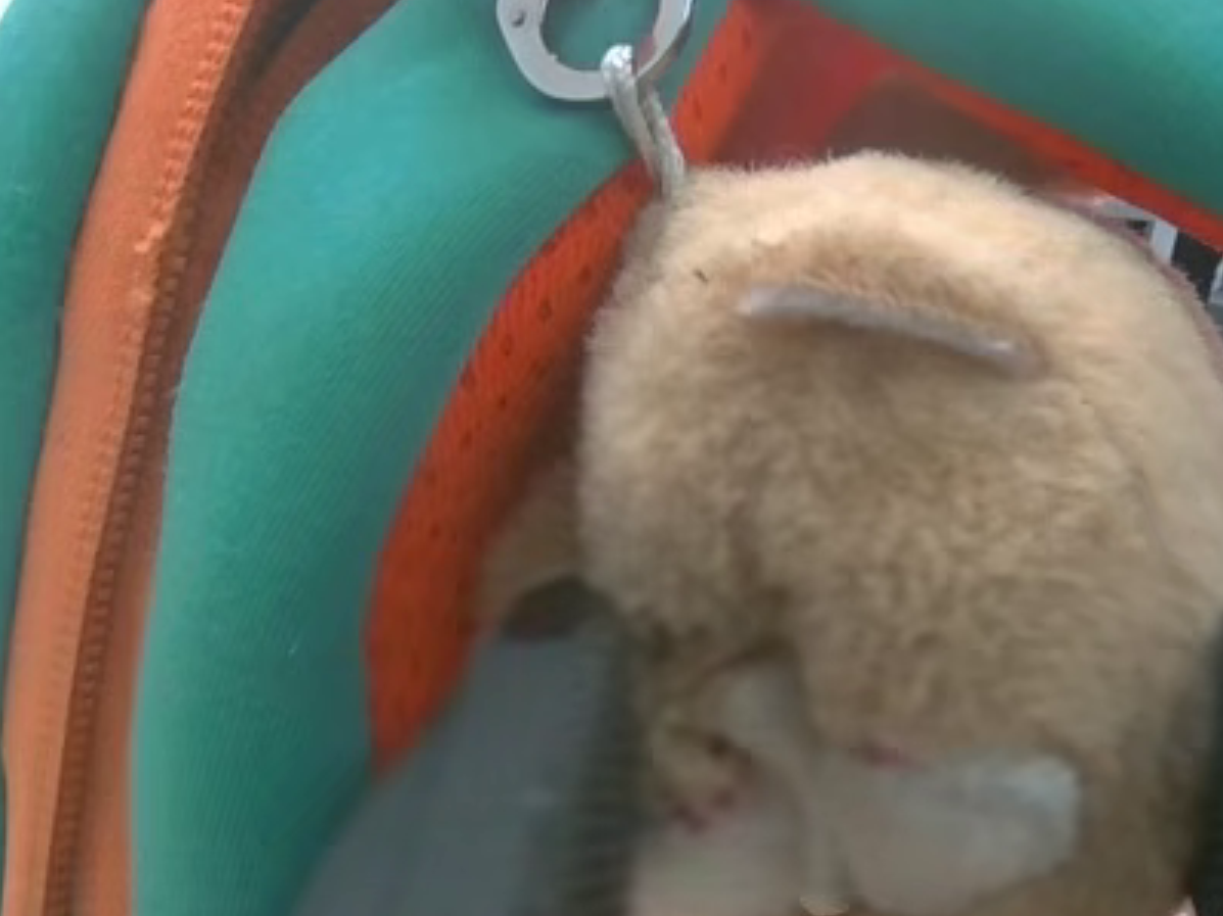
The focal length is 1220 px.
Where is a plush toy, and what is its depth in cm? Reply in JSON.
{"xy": [905, 595], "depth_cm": 7.8}
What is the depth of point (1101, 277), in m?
0.082
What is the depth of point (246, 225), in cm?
8.8
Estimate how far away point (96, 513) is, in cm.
9.3
